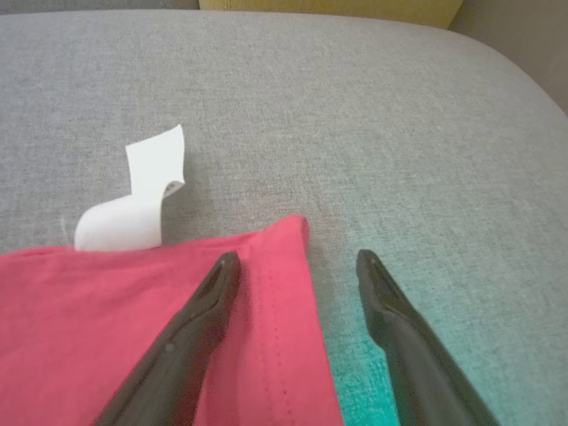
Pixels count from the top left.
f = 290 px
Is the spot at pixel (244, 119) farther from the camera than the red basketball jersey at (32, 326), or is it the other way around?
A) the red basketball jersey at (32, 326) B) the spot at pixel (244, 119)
B) the spot at pixel (244, 119)
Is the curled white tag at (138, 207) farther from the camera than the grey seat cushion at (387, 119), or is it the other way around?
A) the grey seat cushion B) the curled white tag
A) the grey seat cushion
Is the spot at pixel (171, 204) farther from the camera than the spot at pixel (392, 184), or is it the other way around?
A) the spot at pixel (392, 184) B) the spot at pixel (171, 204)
A) the spot at pixel (392, 184)
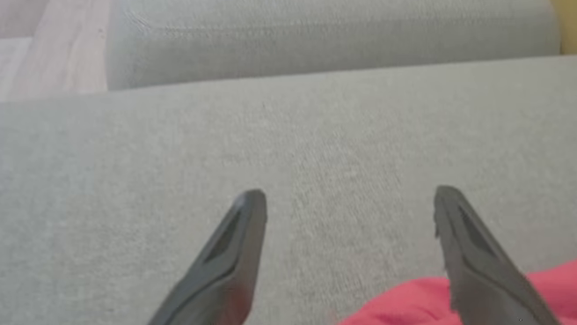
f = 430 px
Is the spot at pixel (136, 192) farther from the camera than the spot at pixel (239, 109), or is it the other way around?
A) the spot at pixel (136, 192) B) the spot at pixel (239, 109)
B) the spot at pixel (239, 109)
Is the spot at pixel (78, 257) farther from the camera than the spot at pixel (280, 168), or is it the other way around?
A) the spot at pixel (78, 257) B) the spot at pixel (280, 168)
B) the spot at pixel (280, 168)
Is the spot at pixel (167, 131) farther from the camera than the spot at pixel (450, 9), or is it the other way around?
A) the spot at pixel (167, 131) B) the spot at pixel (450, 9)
B) the spot at pixel (450, 9)
